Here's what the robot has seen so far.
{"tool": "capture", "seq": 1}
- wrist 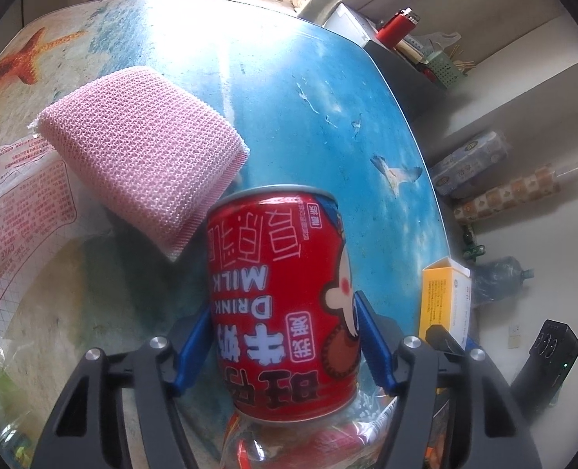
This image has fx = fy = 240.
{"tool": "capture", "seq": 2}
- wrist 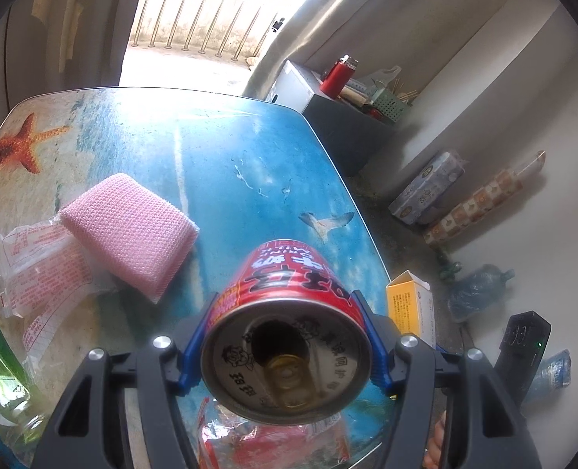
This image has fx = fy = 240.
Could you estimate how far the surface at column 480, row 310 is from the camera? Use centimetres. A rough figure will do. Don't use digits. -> One hundred nine centimetres
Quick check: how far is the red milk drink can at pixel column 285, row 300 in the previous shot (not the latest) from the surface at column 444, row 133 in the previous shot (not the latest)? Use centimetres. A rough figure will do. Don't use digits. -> One hundred thirty-three centimetres
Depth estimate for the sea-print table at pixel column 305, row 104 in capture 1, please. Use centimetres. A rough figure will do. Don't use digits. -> Twenty centimetres
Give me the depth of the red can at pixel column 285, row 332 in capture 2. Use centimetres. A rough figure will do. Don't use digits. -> Eight centimetres
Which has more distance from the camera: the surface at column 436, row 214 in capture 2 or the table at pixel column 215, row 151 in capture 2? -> The surface at column 436, row 214 in capture 2
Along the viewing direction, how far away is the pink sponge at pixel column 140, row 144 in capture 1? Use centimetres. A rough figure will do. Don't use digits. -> Eight centimetres
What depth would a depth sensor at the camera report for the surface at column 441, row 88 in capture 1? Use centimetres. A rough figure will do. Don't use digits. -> Seventy-nine centimetres
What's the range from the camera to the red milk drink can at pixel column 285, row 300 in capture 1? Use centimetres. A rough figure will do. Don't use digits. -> Eight centimetres
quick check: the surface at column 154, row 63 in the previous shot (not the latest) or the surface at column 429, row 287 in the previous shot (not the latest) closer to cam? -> The surface at column 154, row 63 in the previous shot (not the latest)
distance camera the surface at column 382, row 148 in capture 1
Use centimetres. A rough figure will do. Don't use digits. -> Twenty-three centimetres
